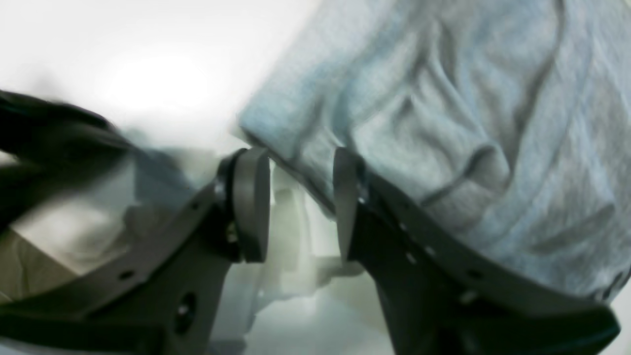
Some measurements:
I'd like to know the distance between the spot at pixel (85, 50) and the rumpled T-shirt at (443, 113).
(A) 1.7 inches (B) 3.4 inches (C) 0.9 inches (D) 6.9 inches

(D)

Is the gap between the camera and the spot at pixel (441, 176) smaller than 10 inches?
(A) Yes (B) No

(A)

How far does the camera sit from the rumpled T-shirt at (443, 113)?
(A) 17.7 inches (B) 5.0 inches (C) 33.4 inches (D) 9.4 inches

(B)

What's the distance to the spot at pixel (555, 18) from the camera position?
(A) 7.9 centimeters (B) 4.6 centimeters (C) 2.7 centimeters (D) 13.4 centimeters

(D)

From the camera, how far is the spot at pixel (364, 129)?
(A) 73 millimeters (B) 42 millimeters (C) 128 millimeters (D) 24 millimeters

(C)

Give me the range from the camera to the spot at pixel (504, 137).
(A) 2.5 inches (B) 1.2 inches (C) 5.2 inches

(C)

